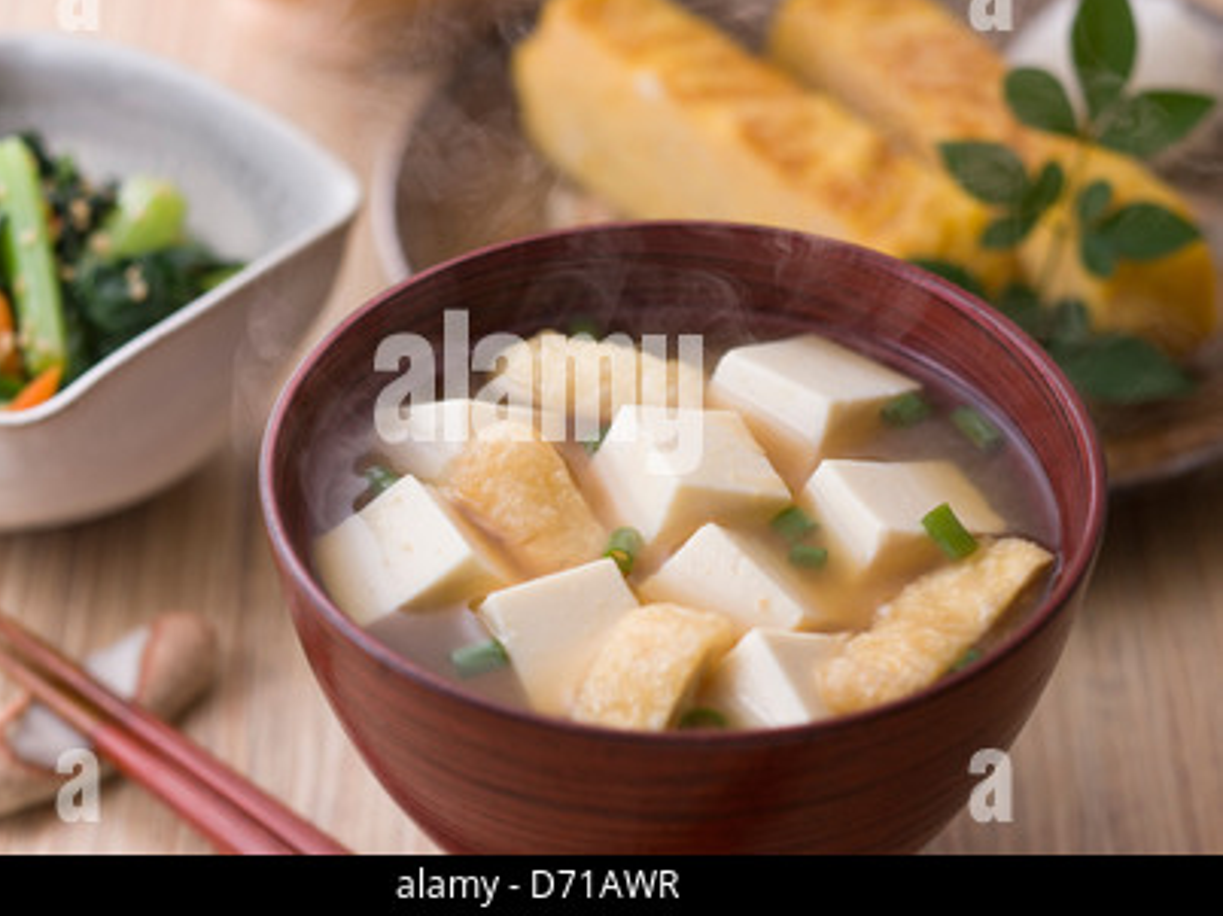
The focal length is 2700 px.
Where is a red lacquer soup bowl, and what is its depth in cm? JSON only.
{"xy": [679, 771], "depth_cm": 31.6}
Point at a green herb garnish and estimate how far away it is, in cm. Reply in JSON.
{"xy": [1084, 196], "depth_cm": 46.2}
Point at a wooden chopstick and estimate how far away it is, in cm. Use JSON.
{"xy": [138, 741], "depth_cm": 40.7}
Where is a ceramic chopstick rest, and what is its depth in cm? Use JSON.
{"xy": [44, 737], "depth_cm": 41.1}
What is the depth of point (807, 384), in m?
0.36
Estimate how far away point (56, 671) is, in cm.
41.8
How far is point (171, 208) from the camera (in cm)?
48.0
